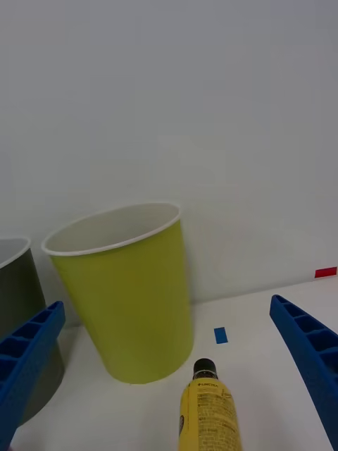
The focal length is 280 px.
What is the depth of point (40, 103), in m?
0.431
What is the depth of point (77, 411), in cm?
38.3
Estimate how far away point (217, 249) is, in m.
0.530
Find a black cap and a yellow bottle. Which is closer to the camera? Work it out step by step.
Black cap: at (201, 363), depth ≈ 35.6 cm
Yellow bottle: at (208, 414), depth ≈ 27.6 cm
Depths: 27.6 < 35.6
Closer: yellow bottle
